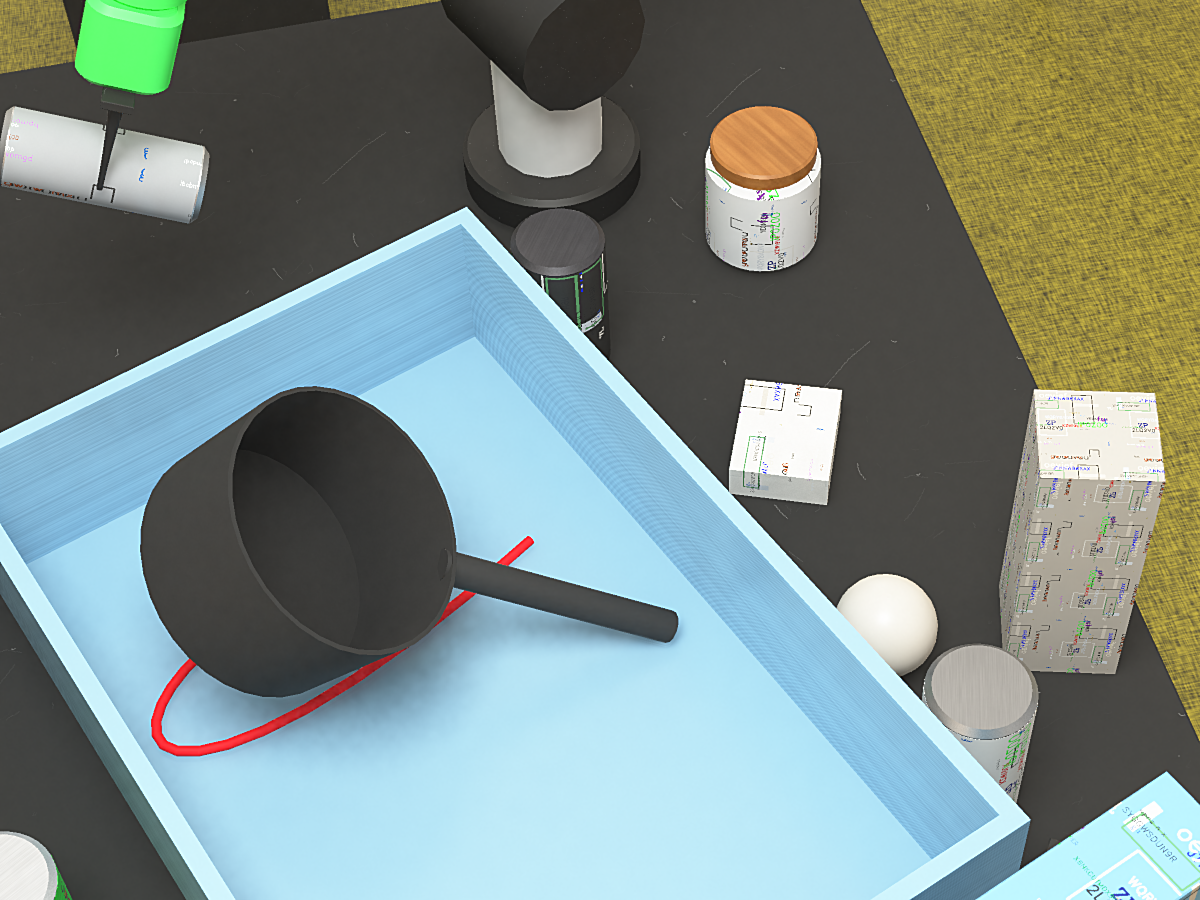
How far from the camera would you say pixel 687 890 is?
131.1cm

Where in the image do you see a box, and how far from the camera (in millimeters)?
(785,442), 1498 millimeters

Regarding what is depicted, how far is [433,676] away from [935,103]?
1.62 metres

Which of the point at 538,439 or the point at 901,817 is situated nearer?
the point at 901,817

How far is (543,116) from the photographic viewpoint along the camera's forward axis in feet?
5.31

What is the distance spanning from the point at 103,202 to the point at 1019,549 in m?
0.64

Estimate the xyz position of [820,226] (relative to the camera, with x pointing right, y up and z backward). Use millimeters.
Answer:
(170, 173, -1671)

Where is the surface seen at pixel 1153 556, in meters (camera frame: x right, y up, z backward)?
(0.601, -0.116, -2.348)

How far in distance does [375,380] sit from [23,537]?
27.4 cm

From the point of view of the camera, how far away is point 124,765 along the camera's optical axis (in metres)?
1.25

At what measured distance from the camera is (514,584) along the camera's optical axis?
4.448ft

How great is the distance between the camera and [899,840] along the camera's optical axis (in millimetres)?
1327

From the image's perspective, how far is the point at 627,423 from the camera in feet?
4.65

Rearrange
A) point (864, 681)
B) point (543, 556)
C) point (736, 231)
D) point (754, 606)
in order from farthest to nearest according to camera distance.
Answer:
point (736, 231) > point (543, 556) > point (754, 606) > point (864, 681)

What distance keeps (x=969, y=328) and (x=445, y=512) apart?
0.46 m

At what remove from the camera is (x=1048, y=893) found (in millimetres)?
973

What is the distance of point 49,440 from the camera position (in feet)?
4.67

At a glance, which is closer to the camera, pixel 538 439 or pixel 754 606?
pixel 754 606
